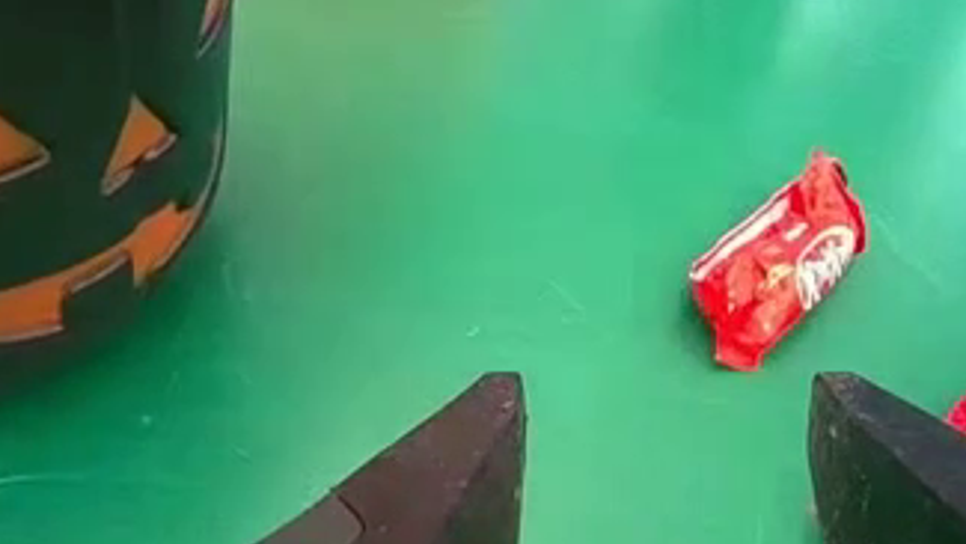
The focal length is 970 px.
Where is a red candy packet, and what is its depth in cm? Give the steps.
Pixel: (765, 272)
Opposite edges: (740, 224), (818, 302)
Span in the image = √((818 - 740)² + (302 - 224)²) = 110 px
Physical span ≈ 3.4 cm
Depth = focal length × physical span / span in the image = 970 × 3.4 / 110 = 30.0 cm
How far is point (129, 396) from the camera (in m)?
0.23
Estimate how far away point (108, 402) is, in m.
0.23
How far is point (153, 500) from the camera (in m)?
0.21
